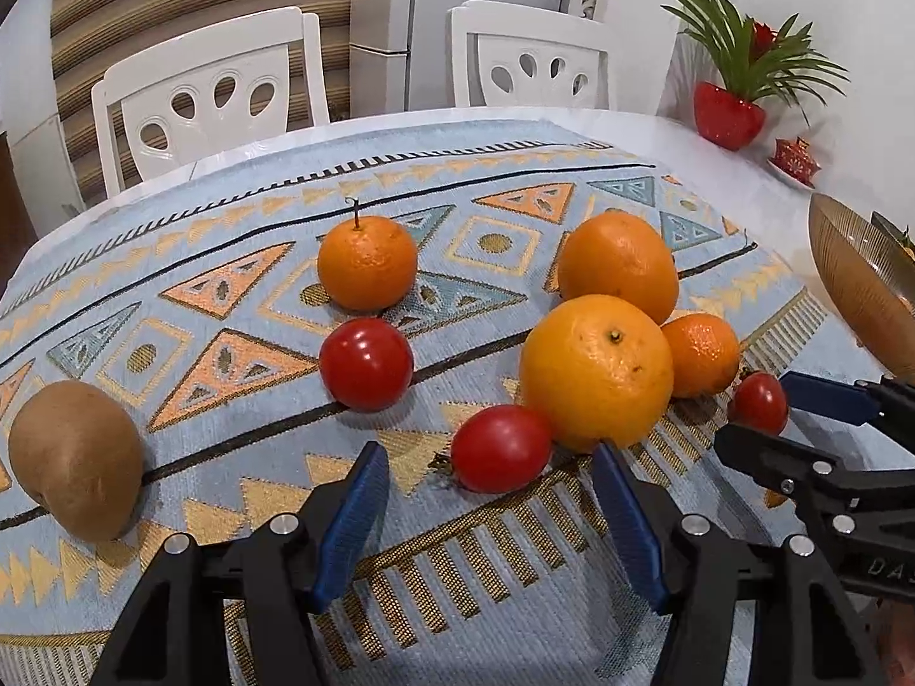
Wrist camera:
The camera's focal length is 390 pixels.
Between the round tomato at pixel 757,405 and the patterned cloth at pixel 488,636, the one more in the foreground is the patterned cloth.
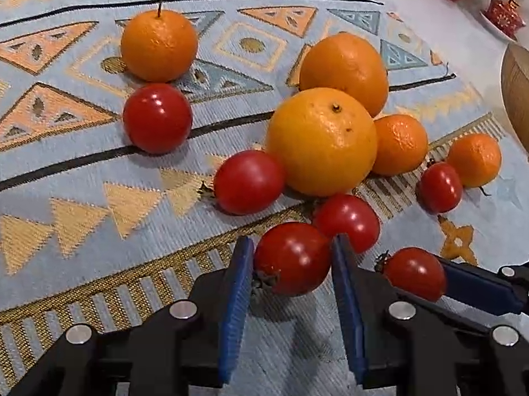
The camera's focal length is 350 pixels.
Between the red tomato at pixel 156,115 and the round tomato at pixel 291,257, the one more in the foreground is the round tomato.
